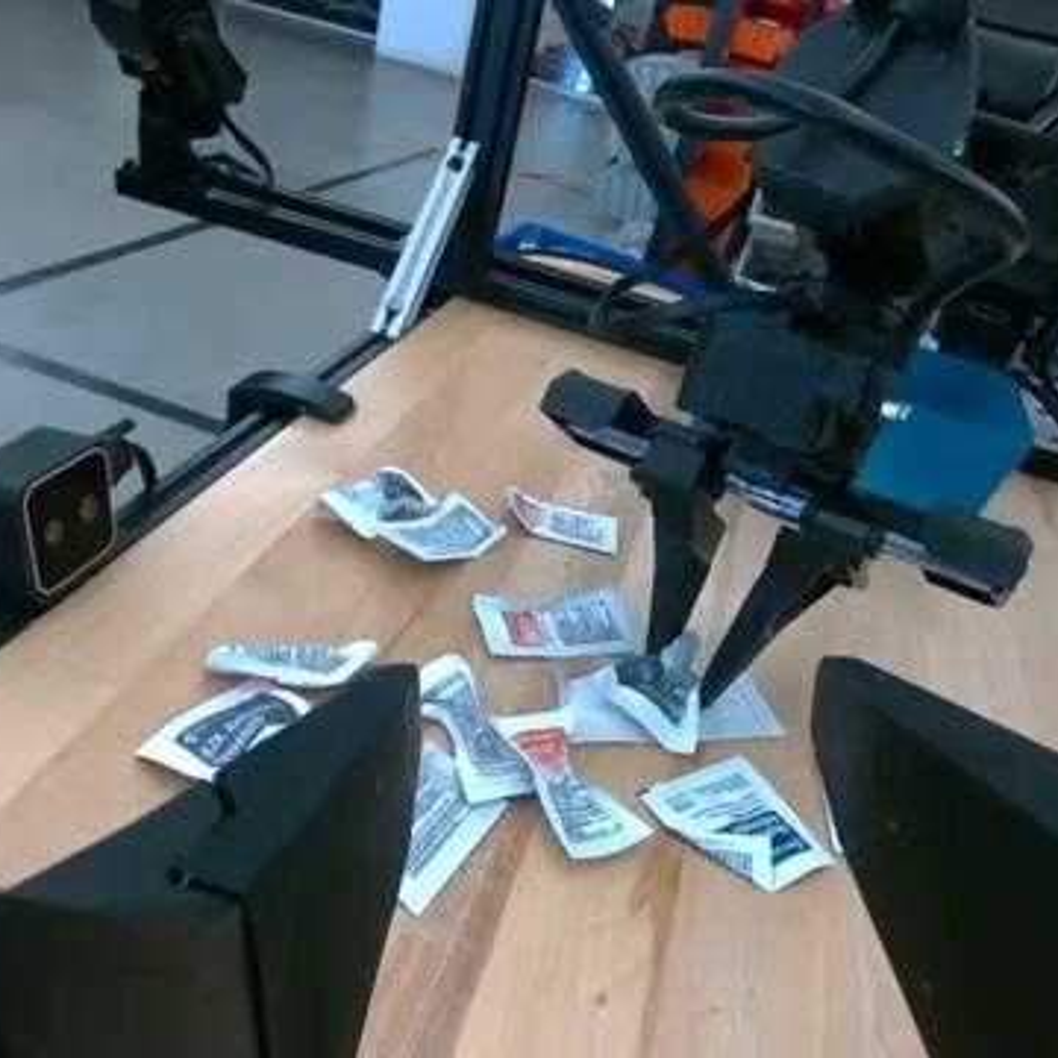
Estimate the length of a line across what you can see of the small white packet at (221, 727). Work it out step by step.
Actual span ≈ 4.3 cm
Edges: (167, 766), (278, 688)
Apparent span = √((278 − 167)² + (766 − 688)²) = 136 px
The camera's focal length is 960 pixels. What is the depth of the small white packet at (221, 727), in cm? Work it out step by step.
Depth = focal length × actual span ÷ apparent span = 960 × 4.3 ÷ 136 = 30.4 cm
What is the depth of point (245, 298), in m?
2.569
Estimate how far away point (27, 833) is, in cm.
25.7
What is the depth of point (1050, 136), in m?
0.344
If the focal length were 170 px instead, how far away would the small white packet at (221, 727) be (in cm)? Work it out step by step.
Depth = focal length × actual span ÷ apparent span = 170 × 4.3 ÷ 136 = 5.4 cm
